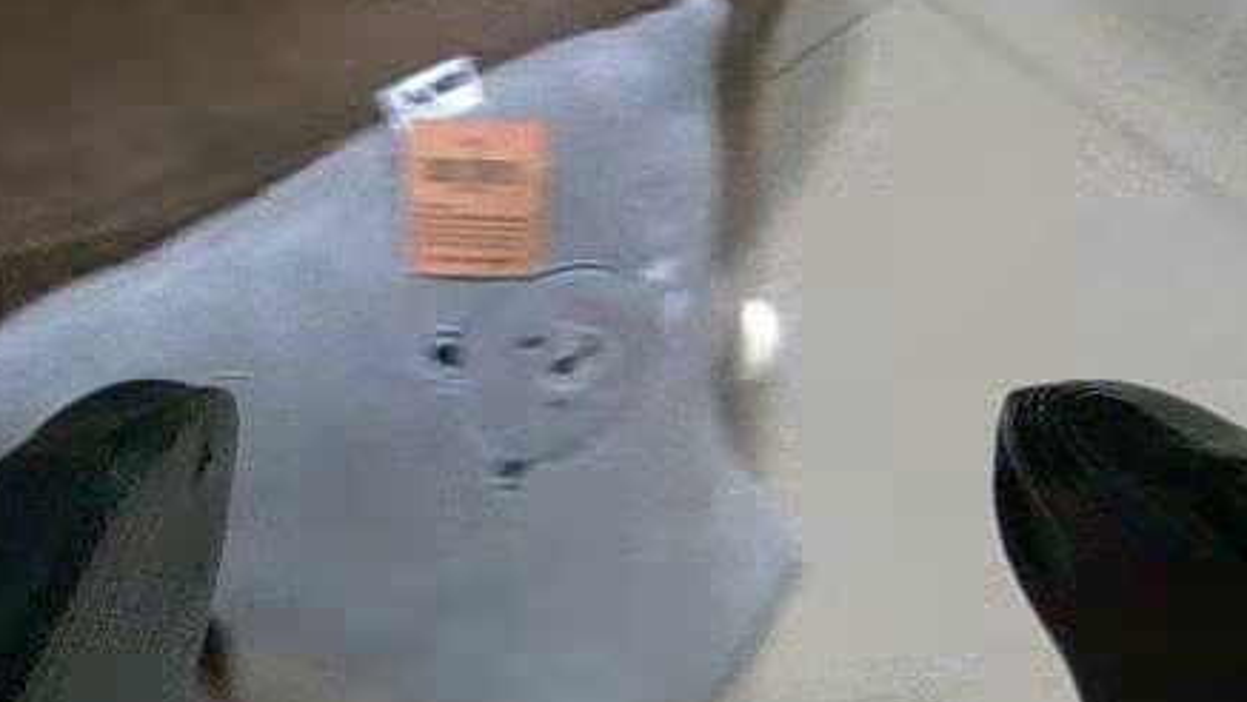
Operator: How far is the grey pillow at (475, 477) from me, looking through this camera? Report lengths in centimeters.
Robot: Roughly 39.0 centimeters from the viewpoint.
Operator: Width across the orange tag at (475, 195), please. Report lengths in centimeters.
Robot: Approximately 4.5 centimeters.
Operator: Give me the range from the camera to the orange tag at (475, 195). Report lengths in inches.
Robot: Approximately 14.1 inches.
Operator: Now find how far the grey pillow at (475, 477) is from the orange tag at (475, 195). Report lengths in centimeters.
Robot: 9.7 centimeters
